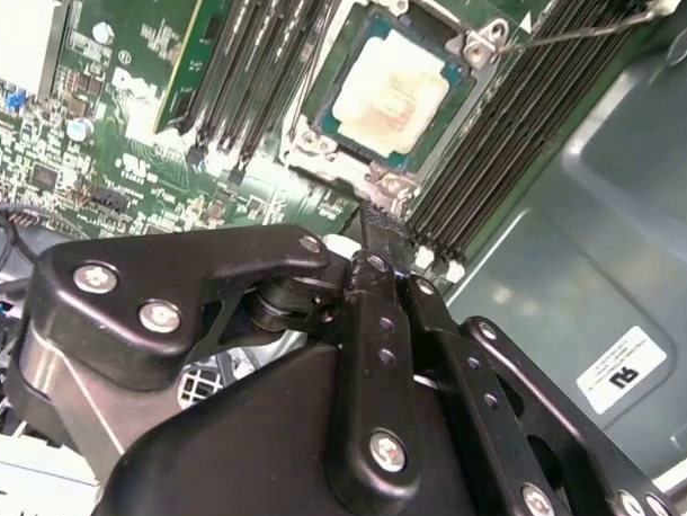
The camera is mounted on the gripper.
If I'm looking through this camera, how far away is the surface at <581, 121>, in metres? Maybe 0.220 metres.
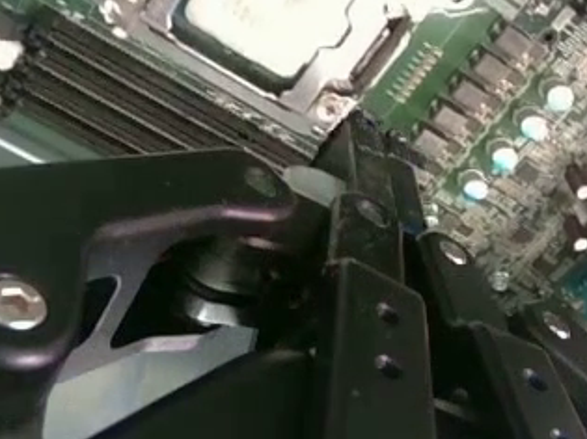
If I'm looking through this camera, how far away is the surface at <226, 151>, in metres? Maybe 0.112 metres.
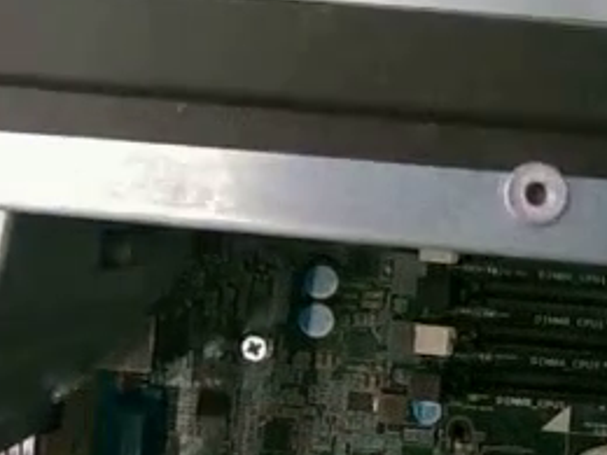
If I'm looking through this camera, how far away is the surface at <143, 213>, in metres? Maybe 0.076 metres.
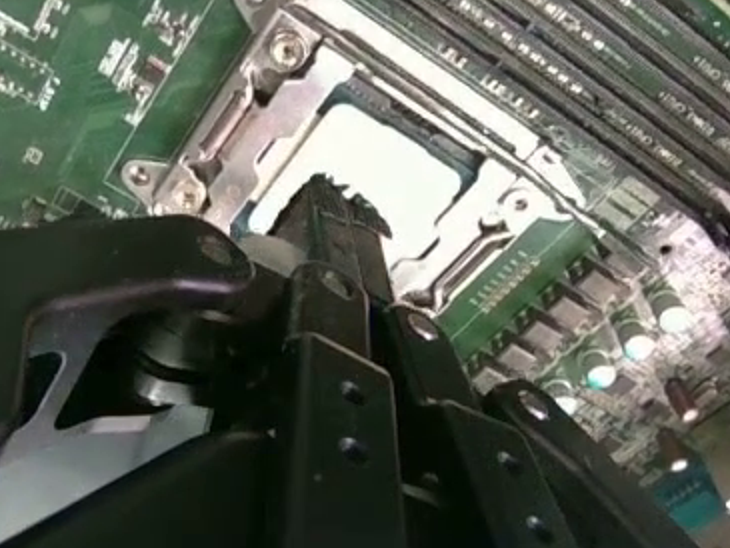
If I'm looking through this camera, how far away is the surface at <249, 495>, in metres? Maybe 0.078 metres.
